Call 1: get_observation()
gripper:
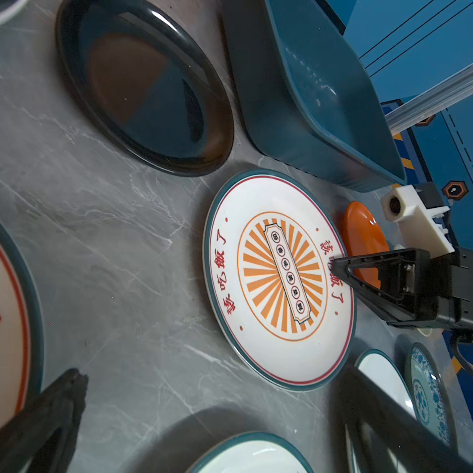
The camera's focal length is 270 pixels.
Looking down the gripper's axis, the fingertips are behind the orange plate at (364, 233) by 308 mm.
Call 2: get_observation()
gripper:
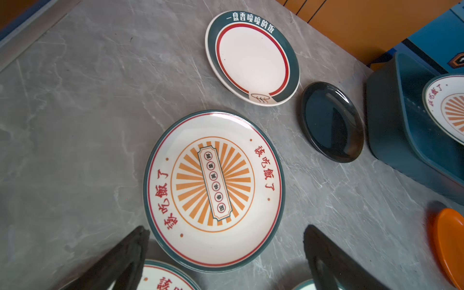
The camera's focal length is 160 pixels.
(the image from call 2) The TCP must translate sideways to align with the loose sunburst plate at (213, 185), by 15 mm to the left.
